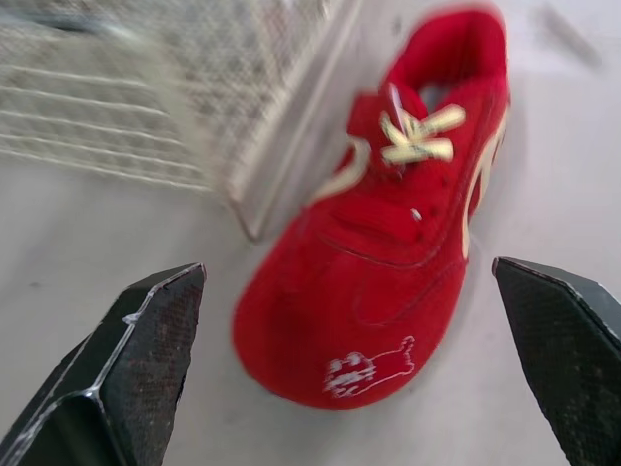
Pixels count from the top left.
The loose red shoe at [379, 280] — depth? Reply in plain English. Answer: The camera is 12.8 cm from the loose red shoe at [379, 280].
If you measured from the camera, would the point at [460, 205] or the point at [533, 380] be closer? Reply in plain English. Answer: The point at [533, 380] is nearer.
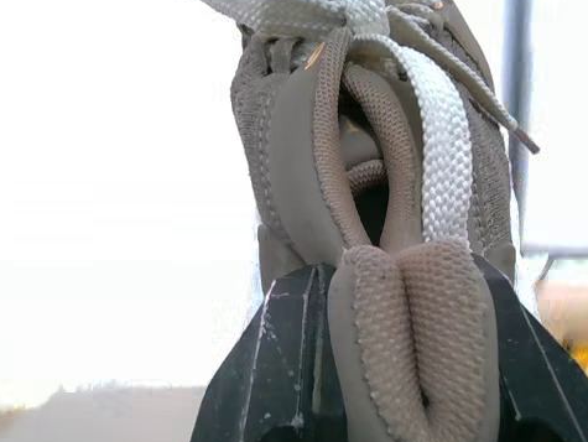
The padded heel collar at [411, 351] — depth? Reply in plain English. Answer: The camera is 6.2 cm from the padded heel collar at [411, 351].
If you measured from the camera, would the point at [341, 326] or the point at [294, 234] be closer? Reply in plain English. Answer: The point at [341, 326] is nearer.
